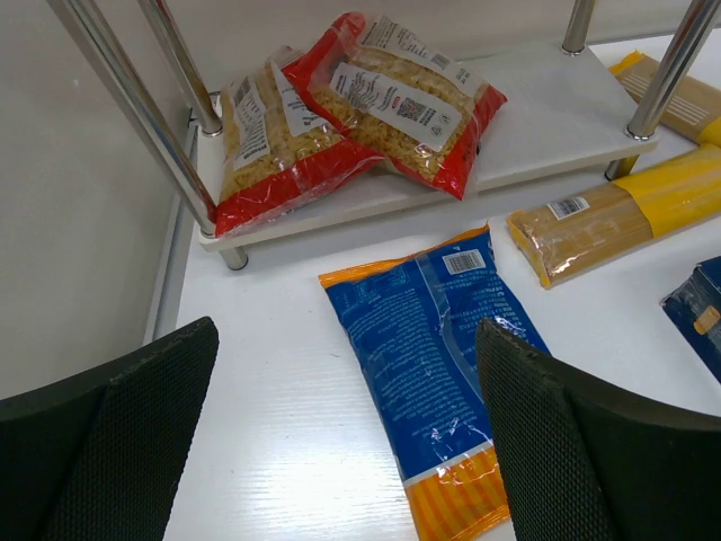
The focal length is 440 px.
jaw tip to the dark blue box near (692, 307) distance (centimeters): 39.2
